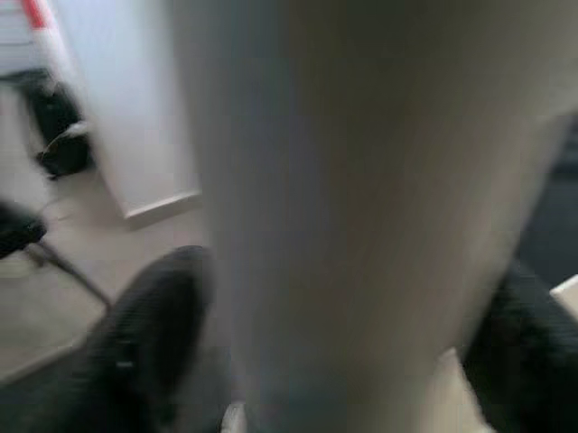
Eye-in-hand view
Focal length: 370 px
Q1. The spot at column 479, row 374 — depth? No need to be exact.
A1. That's 0.07 m.

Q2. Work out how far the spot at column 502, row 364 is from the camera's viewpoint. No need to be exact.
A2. I'd estimate 0.07 m.

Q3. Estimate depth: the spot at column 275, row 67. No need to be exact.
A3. Depth: 0.05 m.

